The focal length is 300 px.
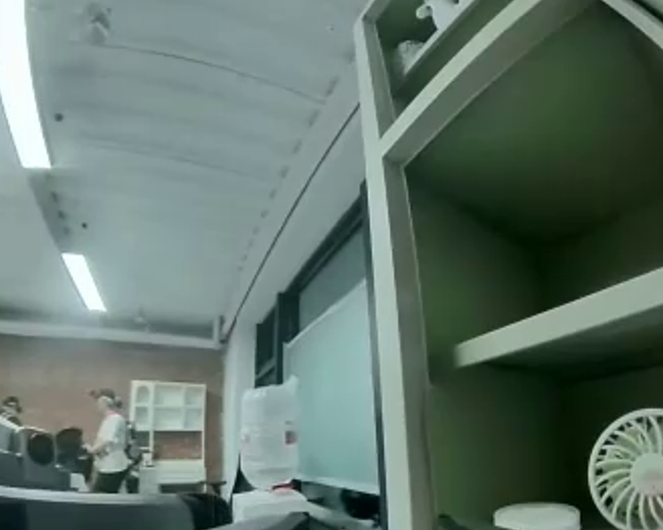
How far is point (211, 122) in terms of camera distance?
192.7 cm

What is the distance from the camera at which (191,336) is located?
3966mm

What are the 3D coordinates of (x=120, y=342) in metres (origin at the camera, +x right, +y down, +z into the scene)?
(-2.764, 0.840, 3.535)

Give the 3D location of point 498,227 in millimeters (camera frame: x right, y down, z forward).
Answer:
(269, -73, 472)

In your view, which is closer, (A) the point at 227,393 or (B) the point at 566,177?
(B) the point at 566,177

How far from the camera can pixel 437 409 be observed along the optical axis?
24.9 cm

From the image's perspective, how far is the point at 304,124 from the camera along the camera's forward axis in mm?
2020

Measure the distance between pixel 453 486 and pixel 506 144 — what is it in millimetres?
376

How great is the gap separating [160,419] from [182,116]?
338.5 centimetres

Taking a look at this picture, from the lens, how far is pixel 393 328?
0.799 feet

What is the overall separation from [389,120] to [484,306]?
26.4 centimetres

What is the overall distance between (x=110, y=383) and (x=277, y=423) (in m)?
3.346

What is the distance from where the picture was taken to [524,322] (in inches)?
7.70

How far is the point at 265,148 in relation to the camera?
2.151 metres

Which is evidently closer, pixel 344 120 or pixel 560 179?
pixel 560 179

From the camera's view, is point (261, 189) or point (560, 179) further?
point (261, 189)

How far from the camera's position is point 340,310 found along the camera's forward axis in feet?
6.927
